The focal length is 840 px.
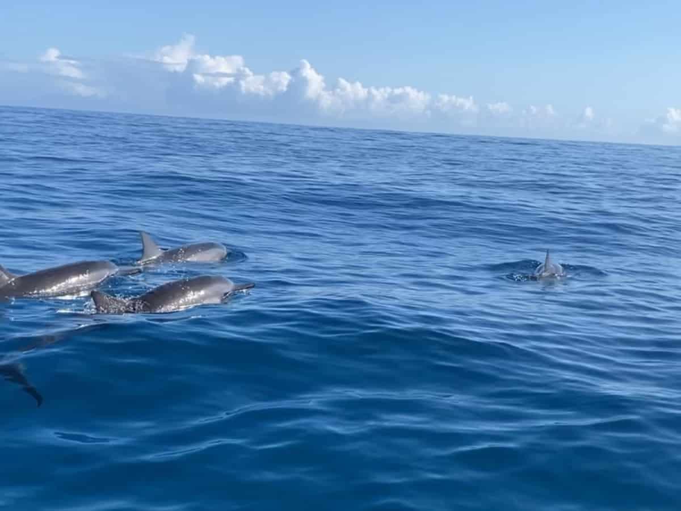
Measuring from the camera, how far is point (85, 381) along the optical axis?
462 inches

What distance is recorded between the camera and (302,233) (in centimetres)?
2692

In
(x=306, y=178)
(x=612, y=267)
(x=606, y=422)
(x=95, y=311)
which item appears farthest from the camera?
(x=306, y=178)

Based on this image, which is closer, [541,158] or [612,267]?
[612,267]

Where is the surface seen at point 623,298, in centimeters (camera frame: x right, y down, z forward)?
(668, 101, 1984)

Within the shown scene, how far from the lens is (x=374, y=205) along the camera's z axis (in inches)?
1364

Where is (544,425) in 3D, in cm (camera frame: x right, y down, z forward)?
(267, 222, 1100)

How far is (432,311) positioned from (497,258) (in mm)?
7920

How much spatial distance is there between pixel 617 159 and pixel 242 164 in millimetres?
42391

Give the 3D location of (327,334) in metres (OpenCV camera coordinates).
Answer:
(-0.23, 1.39, 14.80)

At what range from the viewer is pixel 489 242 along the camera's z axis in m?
27.4

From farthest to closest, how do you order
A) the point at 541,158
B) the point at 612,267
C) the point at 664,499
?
the point at 541,158 → the point at 612,267 → the point at 664,499

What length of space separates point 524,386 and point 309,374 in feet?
10.6

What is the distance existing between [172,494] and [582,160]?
223 feet

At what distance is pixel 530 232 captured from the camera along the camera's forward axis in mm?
30031

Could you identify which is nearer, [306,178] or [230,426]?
[230,426]

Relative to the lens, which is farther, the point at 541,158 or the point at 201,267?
the point at 541,158

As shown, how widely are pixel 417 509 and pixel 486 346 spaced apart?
6261 millimetres

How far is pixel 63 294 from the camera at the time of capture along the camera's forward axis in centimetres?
1689

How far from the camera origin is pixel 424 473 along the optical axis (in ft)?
31.1

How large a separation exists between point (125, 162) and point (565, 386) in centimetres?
3509

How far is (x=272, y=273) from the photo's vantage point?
20.3m

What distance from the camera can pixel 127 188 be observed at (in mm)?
34344
